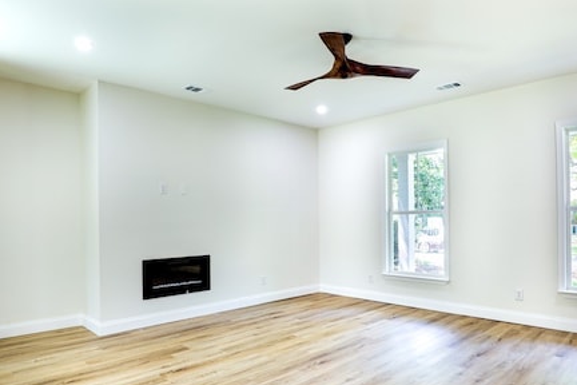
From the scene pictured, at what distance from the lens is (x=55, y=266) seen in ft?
14.6

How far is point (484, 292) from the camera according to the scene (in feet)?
15.5

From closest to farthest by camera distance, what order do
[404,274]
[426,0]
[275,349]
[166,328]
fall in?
[426,0] → [275,349] → [166,328] → [404,274]

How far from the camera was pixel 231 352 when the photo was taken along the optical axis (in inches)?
141

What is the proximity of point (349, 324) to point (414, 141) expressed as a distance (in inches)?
104

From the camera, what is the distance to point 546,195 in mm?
4350

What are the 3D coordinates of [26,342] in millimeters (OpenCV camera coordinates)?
(-2645, 1521, 3904)

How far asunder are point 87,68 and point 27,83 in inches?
38.7

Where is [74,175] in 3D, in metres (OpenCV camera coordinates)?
(-2.52, -0.18, 4.68)

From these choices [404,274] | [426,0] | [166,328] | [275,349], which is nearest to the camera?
[426,0]

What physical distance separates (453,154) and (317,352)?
3100 millimetres

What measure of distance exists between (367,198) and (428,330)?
2298mm

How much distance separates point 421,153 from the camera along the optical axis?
5.50m

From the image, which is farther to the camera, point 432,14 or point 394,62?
point 394,62

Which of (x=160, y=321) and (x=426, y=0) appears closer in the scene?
(x=426, y=0)

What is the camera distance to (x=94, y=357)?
348 cm

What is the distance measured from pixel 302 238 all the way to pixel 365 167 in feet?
4.87

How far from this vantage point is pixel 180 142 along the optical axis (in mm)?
5018

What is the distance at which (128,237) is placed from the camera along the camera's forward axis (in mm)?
4476

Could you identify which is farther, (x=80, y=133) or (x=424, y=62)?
(x=80, y=133)

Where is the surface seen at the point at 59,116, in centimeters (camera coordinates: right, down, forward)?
(-264, -86, 464)

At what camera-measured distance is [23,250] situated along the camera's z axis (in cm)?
427

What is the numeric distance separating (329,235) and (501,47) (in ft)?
12.2
